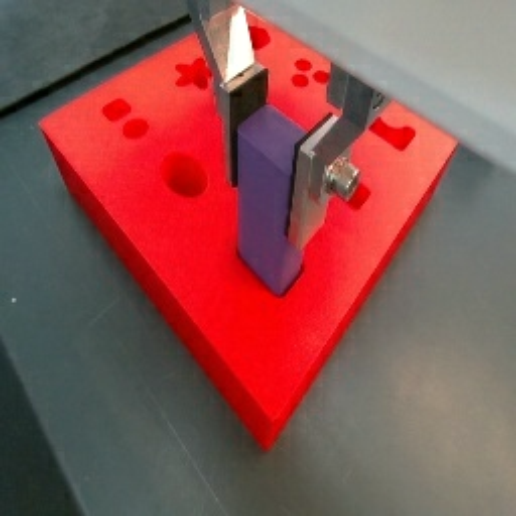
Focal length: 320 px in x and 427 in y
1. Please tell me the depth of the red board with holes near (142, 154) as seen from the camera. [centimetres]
21.5
